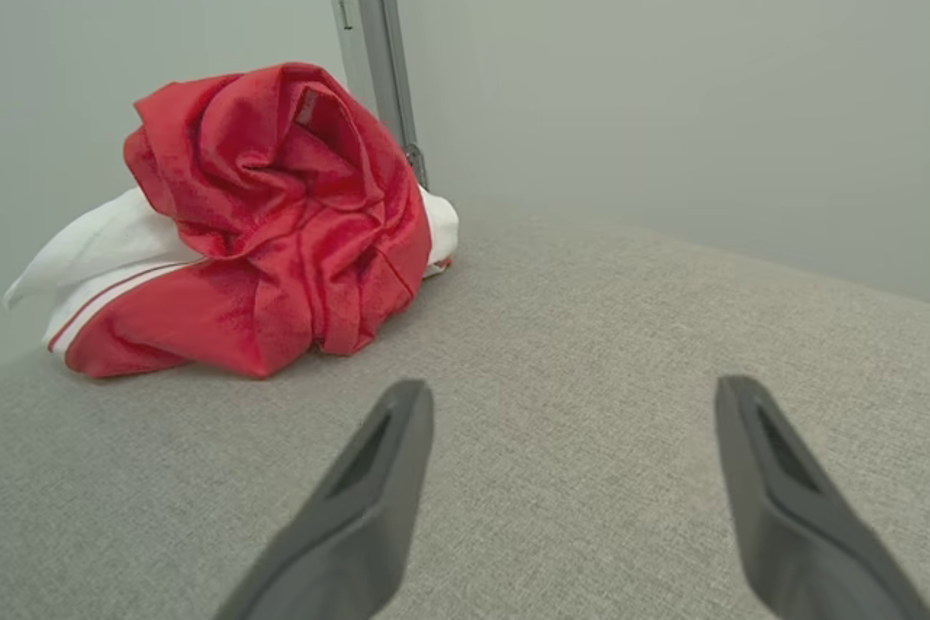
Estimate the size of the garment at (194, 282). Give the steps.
Real size ≈ 21.1 cm
Endpoints: (99, 378), (366, 111)
Size in pixels = √((366 − 99)² + (378 − 111)²) = 378 px
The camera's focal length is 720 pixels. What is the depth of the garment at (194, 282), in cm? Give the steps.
Depth = focal length × real size / size in pixels = 720 × 21.1 / 378 = 40.2 cm
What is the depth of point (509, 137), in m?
1.041
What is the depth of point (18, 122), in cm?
69.1
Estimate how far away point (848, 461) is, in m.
0.303
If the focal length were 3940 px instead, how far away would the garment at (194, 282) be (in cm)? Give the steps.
Depth = focal length × real size / size in pixels = 3940 × 21.1 / 378 = 219.9 cm
